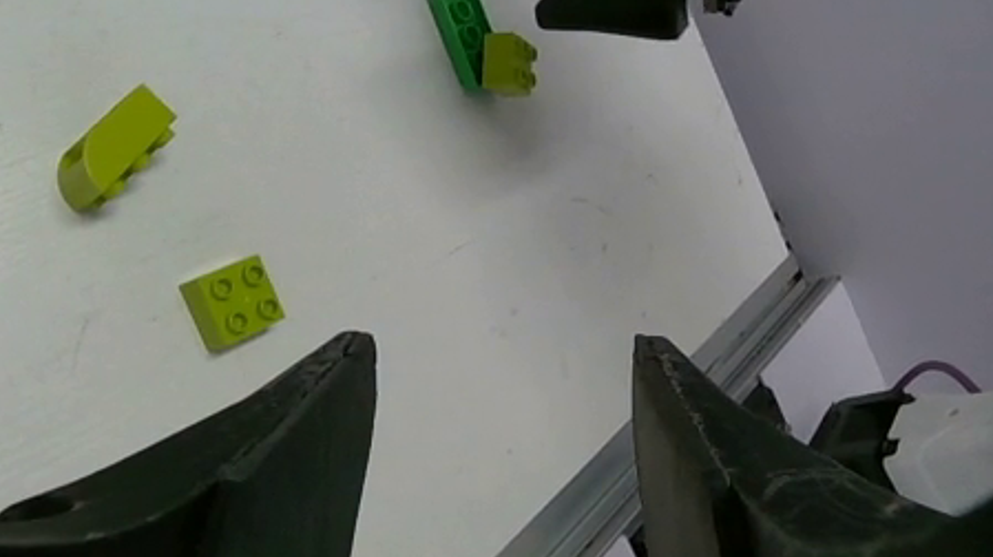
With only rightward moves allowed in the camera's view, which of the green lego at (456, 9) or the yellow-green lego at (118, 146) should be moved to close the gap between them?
The yellow-green lego
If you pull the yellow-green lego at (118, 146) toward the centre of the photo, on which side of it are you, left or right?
Right
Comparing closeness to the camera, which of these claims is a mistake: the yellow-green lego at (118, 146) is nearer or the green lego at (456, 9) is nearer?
The green lego is nearer
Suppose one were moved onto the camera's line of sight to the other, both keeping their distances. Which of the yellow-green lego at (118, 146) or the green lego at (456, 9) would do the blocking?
The yellow-green lego
